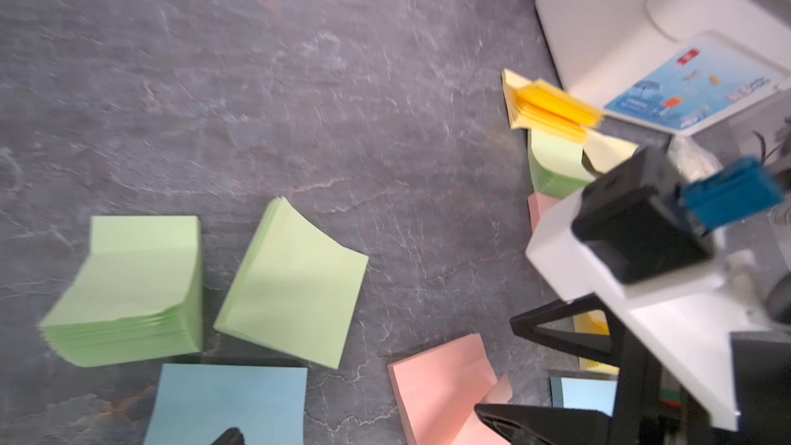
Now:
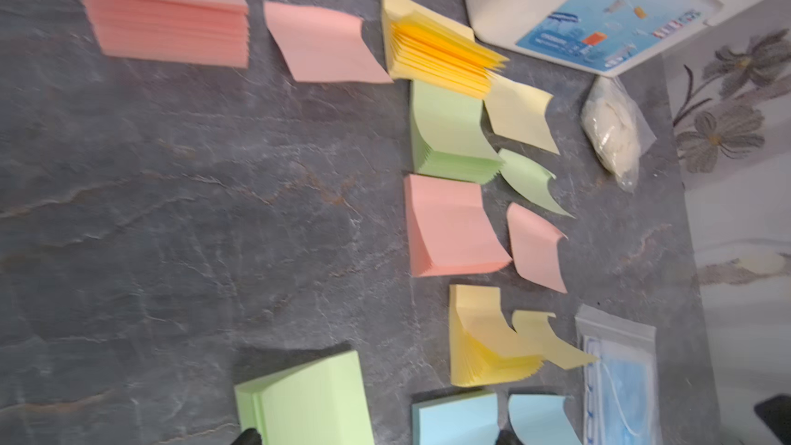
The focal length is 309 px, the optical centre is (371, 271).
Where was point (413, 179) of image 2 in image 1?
[537, 196]
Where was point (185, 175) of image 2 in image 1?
[390, 179]
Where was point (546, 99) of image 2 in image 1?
[632, 148]
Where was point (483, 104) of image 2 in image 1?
[583, 149]
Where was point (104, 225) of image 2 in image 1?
[346, 203]
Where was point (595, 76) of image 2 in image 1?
[671, 135]
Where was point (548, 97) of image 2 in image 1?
[634, 147]
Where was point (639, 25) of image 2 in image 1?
[713, 90]
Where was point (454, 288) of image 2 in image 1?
hidden
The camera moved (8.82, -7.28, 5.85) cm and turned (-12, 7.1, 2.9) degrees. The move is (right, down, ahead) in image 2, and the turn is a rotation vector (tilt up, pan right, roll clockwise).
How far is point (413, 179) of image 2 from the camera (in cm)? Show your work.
Same point in image 1: (537, 196)
Lens distortion: small
Corrected for the turn = (537, 196) rotated by (12, -7.1, -2.9) degrees = (495, 122)
Parallax in x = 495 − 413 = 82 px
Pixels from centre = 495 − 371 = 124 px
Depth = (focal length × move right − pixels from centre × move ahead) ÷ parallax = (309 × 8.82 − 124 × 5.85) ÷ 82 = (2725.38 − 725.4) ÷ 82 = 1999.98 ÷ 82 = 24.4 cm
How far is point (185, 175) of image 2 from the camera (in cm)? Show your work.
Same point in image 1: (390, 179)
Lens distortion: small
Corrected for the turn = (390, 179) rotated by (12, -7.1, -2.9) degrees = (345, 103)
Parallax in x = 345 − 185 = 160 px
Pixels from centre = 345 − 371 = -26 px
Depth = (focal length × move right − pixels from centre × move ahead) ÷ parallax = (309 × 8.82 − (-26) × 5.85) ÷ 160 = (2725.38 − (-152.1)) ÷ 160 = 2877.48 ÷ 160 = 18.0 cm
